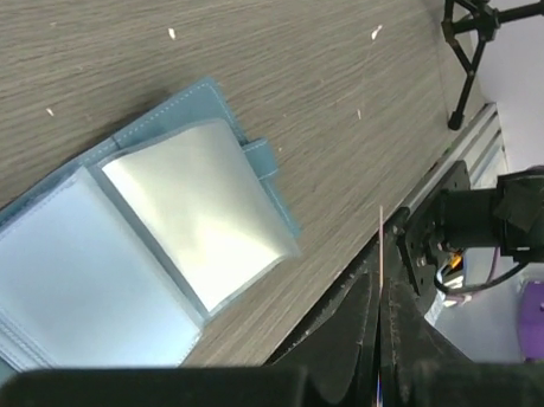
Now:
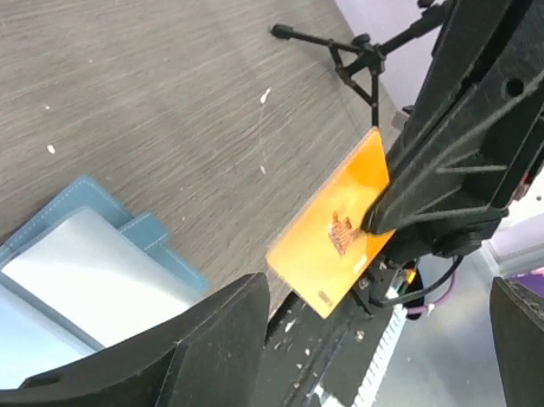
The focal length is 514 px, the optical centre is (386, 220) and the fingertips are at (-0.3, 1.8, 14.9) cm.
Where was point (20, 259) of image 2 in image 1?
[125, 161]
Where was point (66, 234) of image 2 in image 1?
[187, 145]
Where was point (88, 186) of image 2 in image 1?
[210, 91]
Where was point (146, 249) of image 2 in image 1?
[261, 179]
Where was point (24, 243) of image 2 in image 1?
[134, 142]
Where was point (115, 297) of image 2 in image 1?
[212, 226]
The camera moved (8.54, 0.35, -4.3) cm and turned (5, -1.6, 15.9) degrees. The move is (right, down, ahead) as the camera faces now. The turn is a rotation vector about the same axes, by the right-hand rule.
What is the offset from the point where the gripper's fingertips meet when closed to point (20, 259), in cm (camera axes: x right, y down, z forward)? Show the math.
Match in image 1: (125, 161)
Lens distortion: small
With the camera's turn undone = (125, 161) rotated by (-5, 1.6, -15.9) degrees = (143, 277)
Parallax in x = 143 - 20 = 123 px
Pixels from centre = 143 - 386 = -243 px
Depth = (focal length * move right - pixels from centre * move ahead) / parallax = (514 * 8.54 - (-243) * (-4.3)) / 123 = (4389.56 - 1044.9) / 123 = 3344.66 / 123 = 27.2 cm
Right of the camera: about -19.6 cm
Down from the camera: about 2.1 cm
From the fingertips = (right, down, depth) - fingertips = (-19.6, 2.1, 27.2) - (-0.3, 1.8, 14.9) = (-19.3, 0.3, 12.3) cm
Between the fingers? no
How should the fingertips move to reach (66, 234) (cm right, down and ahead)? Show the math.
Match in image 1: (187, 145)
Lens distortion: small
With the camera's turn undone = (187, 145) rotated by (-5, 1.6, -15.9) degrees = (197, 245)
Parallax in x = 197 - 66 = 131 px
Pixels from centre = 197 - 386 = -189 px
Depth = (focal length * move right - pixels from centre * move ahead) / parallax = (514 * 8.54 - (-189) * (-4.3)) / 131 = (4389.56 - 812.7) / 131 = 3576.86 / 131 = 27.3 cm
Right of the camera: about -17.2 cm
Down from the camera: about 0.8 cm
From the fingertips = (right, down, depth) - fingertips = (-17.2, 0.8, 27.3) - (-0.3, 1.8, 14.9) = (-16.9, -1.0, 12.4) cm
Between the fingers? no
